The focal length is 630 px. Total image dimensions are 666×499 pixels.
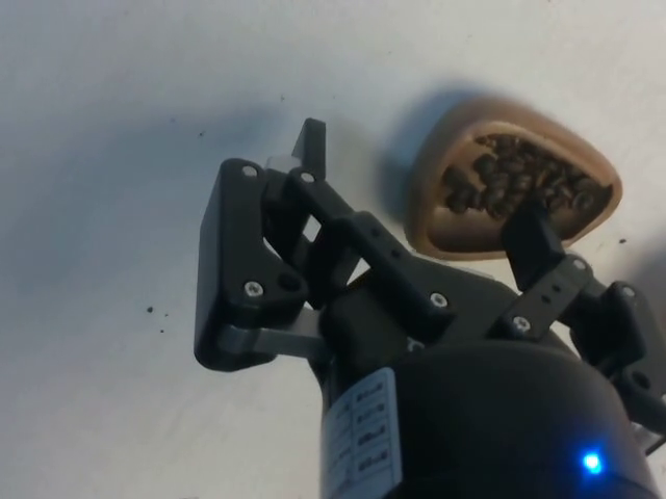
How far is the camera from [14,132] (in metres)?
0.261

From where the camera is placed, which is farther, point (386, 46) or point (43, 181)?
point (43, 181)

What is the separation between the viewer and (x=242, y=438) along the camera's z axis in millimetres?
408

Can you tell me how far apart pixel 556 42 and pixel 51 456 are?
1.228 feet

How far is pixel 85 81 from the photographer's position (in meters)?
0.249

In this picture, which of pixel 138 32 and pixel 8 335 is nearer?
pixel 138 32

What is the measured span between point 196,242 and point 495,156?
144 millimetres

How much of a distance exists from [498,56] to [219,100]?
0.114 meters

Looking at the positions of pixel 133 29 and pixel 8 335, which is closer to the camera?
pixel 133 29

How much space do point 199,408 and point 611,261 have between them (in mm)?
248

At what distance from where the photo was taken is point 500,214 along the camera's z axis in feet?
0.957

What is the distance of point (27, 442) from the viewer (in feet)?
1.296

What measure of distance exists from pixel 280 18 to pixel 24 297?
191 mm

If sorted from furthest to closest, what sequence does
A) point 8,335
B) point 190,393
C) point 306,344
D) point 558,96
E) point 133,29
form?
point 190,393
point 8,335
point 558,96
point 133,29
point 306,344

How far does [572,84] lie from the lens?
26.4 cm

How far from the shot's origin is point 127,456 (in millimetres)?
412

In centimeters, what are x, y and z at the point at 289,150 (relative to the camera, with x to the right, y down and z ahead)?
(-2.0, -4.8, 27.4)

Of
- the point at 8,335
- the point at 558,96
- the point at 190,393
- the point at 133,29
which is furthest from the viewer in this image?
the point at 190,393

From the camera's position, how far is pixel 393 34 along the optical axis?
24.5 centimetres

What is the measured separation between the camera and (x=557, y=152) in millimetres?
257

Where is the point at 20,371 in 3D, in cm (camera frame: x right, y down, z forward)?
(-17.4, 6.1, 35.3)

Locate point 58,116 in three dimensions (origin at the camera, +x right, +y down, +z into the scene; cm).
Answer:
(-11.2, -5.8, 25.8)

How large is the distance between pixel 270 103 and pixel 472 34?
0.084 m
